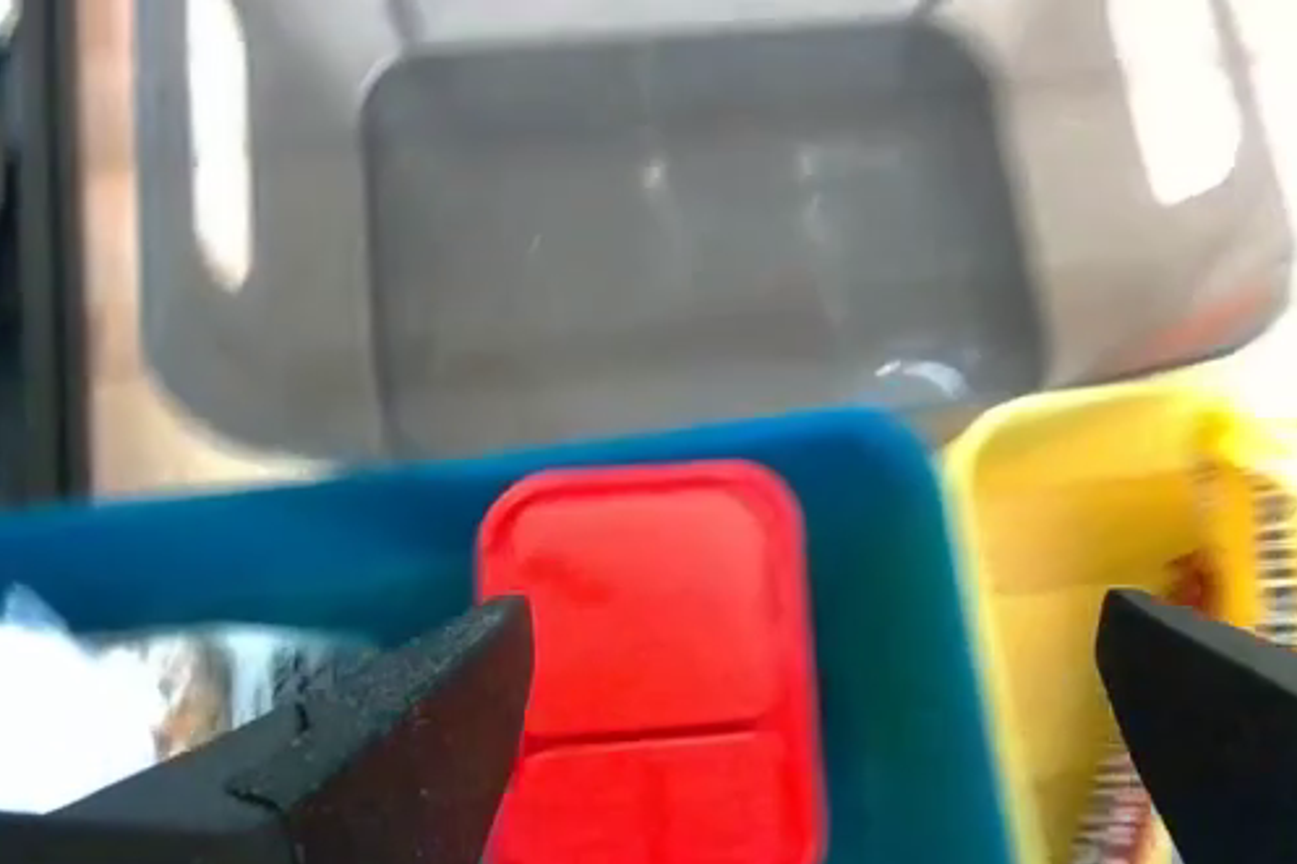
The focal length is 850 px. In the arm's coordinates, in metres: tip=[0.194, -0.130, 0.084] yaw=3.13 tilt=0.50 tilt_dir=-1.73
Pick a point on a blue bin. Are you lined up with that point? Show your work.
Blue bin: at (904, 497)
Going straight down, the gripper lands at: (795, 622)
Offset right in the image ≈ 0.025 m
Offset up in the image ≈ 0.022 m
Image right, in the arm's axes = (cos(yaw), sin(yaw)) = (cos(3.13), sin(3.13)) = (-1.000, 0.012)
Image up, in the arm's axes = (-sin(yaw), cos(yaw)) = (-0.012, -1.000)
Move = offset right × image right + offset up × image up = 0.025 × (-1.000, 0.012) + 0.022 × (-0.012, -1.000) = (-0.025, -0.022) m
Target = tip + move = (0.194, -0.130) + (-0.025, -0.022) = (0.169, -0.152) m
Length of the move = √((-0.025)² + (-0.022)²) = 0.033 m
Lined up (within 0.02 m)? 0.033 ≥ 0.02, so no
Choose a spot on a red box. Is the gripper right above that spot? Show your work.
Red box: at (658, 685)
Going straight down, the gripper lands at: (795, 622)
Offset right in the image ≈ -0.021 m
Offset up in the image ≈ -0.010 m
Image right, in the arm's axes = (cos(yaw), sin(yaw)) = (cos(3.13), sin(3.13)) = (-1.000, 0.012)
Image up, in the arm's axes = (-sin(yaw), cos(yaw)) = (-0.012, -1.000)
Move = offset right × image right + offset up × image up = -0.021 × (-1.000, 0.012) + (-0.010) × (-0.012, -1.000) = (0.021, 0.010) m
Target = tip + move = (0.194, -0.130) + (0.021, 0.010) = (0.215, -0.120) m
Length of the move = √(0.021² + 0.010²) = 0.023 m
Lined up (within 0.02 m)? 0.023 ≥ 0.02, so no
